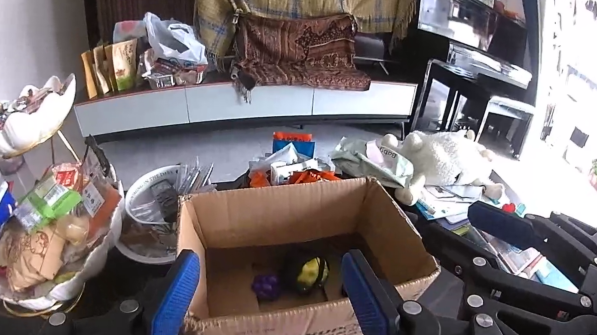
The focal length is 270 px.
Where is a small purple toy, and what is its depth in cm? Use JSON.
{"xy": [265, 287], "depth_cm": 32.8}
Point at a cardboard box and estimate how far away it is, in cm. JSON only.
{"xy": [234, 230], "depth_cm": 30.9}
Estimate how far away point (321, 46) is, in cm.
135.6
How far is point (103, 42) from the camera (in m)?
1.228
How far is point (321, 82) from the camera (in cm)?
127.6
